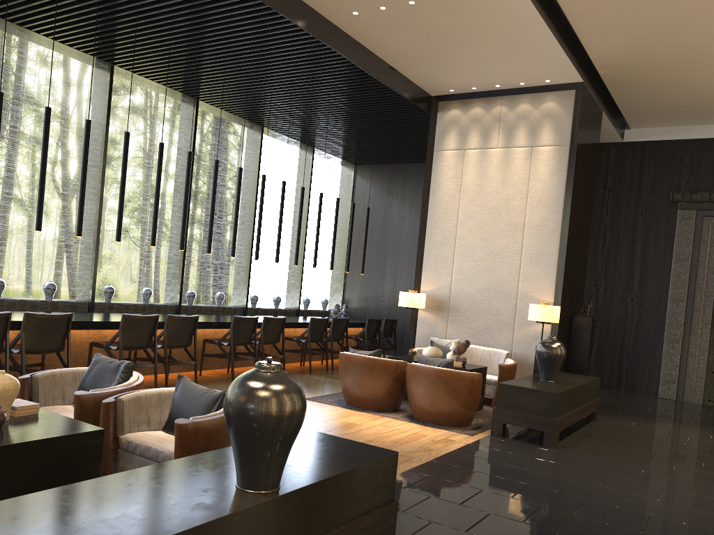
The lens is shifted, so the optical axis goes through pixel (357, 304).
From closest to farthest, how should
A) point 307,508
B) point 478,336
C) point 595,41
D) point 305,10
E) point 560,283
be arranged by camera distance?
1. point 307,508
2. point 305,10
3. point 595,41
4. point 560,283
5. point 478,336

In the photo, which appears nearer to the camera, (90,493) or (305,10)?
(90,493)

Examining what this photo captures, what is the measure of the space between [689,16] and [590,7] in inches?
39.9

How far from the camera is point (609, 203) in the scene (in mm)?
10471

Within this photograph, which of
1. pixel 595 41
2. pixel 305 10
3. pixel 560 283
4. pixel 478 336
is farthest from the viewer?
pixel 478 336

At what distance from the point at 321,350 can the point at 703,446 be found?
538cm

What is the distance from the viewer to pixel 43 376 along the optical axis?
13.2 ft

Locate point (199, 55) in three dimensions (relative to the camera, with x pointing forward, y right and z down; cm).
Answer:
(745, -190, -301)

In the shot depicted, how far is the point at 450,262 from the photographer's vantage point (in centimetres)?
873

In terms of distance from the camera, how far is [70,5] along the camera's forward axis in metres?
6.40

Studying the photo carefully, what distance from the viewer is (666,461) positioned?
5.58m

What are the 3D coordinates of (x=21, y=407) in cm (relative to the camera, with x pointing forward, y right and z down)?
(304, -165, 51)

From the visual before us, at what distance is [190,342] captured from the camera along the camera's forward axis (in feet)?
23.5

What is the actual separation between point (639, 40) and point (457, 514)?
234 inches

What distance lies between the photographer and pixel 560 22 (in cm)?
669

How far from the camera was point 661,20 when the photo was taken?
6449 mm

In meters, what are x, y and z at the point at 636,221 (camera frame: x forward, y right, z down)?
(10.23, 4.64, -1.37)

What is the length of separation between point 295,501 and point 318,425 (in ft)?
11.2

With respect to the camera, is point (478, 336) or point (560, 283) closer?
point (560, 283)

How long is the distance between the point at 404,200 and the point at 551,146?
4807mm

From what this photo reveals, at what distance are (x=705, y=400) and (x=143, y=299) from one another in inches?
346

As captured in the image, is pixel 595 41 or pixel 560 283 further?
pixel 560 283

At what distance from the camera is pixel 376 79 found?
7.78m
